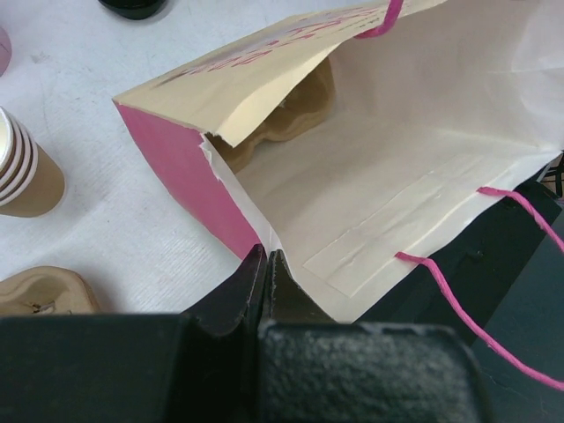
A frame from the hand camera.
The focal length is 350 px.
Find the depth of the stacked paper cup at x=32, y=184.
Roughly 29.0cm.
